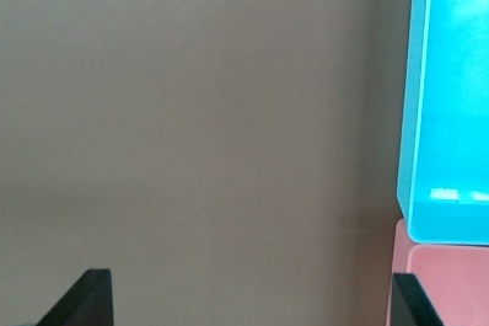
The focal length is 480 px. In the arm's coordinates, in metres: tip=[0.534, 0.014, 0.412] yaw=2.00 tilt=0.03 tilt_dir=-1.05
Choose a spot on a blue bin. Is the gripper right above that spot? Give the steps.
Blue bin: at (419, 96)
Where the gripper would land: (283, 118)
Gap right in the image ≈ 0.139 m
Gap up in the image ≈ 0.034 m
Image right, in the arm's axes = (cos(yaw), sin(yaw)) = (cos(2.00), sin(2.00)) = (-0.416, 0.909)
Image up, in the arm's axes = (-sin(yaw), cos(yaw)) = (-0.909, -0.416)
Move = gap right * image right + gap up * image up = 0.139 * (-0.416, 0.909) + 0.034 * (-0.909, -0.416) = (-0.089, 0.112) m
Target = tip + move = (0.534, 0.014) + (-0.089, 0.112) = (0.445, 0.126) m
Length of the move = sqrt((-0.089)^2 + 0.112^2) = 0.143 m
Lined up (within 0.02 m)? 0.143 >= 0.02, so no
